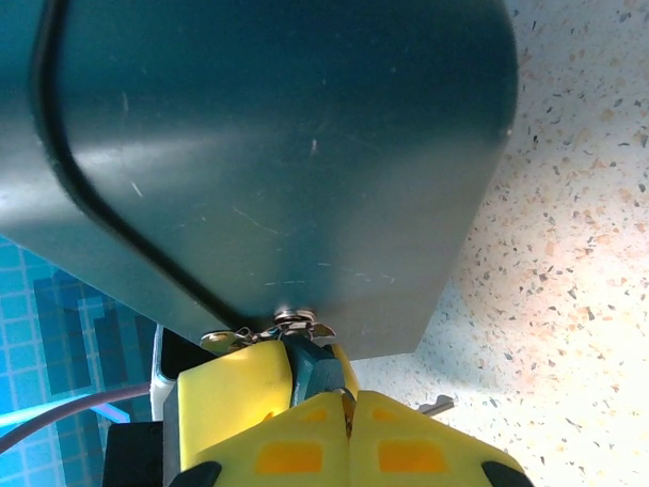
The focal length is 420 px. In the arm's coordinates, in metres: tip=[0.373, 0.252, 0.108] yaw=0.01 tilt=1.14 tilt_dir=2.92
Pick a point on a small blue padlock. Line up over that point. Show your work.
Small blue padlock: at (315, 368)
Spot straight below the gripper: (618, 335)
Offset right in the picture ≈ -0.013 m
Offset up in the picture ≈ 0.006 m, after correcting for the viewing angle (in raw pixels, the point is below the landing spot)
Picture right, in the arm's axes = (cos(yaw), sin(yaw)) = (cos(0.01), sin(0.01)) = (1.000, 0.010)
Picture up, in the arm's axes = (-sin(yaw), cos(yaw)) = (-0.010, 1.000)
Move = offset right * picture right + offset up * picture up = -0.013 * (1.000, 0.010) + 0.006 * (-0.010, 1.000) = (-0.013, 0.006) m
Goal = tip + move = (0.373, 0.252) + (-0.013, 0.006) = (0.360, 0.258) m
Length of the move = sqrt((-0.013)^2 + 0.006^2) = 0.014 m
Lined up to begin with (within 0.02 m)? 0.014 < 0.02, so yes
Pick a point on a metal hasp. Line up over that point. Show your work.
Metal hasp: at (290, 316)
Spot straight below the gripper: (618, 335)
Offset right in the picture ≈ -0.028 m
Offset up in the picture ≈ 0.015 m
Picture right, in the arm's axes = (cos(yaw), sin(yaw)) = (cos(0.01), sin(0.01)) = (1.000, 0.010)
Picture up, in the arm's axes = (-sin(yaw), cos(yaw)) = (-0.010, 1.000)
Move = offset right * picture right + offset up * picture up = -0.028 * (1.000, 0.010) + 0.015 * (-0.010, 1.000) = (-0.028, 0.015) m
Goal = tip + move = (0.373, 0.252) + (-0.028, 0.015) = (0.345, 0.267) m
Length of the move = sqrt((-0.028)^2 + 0.015^2) = 0.032 m
Lined up to begin with (within 0.02 m)? 0.032 >= 0.02, so no
